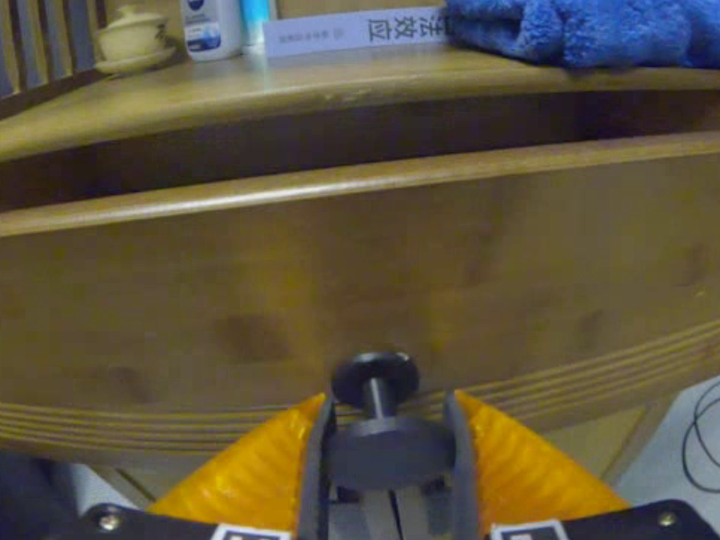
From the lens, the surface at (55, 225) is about 116mm away.
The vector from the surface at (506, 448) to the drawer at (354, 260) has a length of 67mm.
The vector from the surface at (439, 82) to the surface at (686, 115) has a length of 187mm.
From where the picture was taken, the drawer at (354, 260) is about 127mm away.
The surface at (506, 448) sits 110mm from the camera.
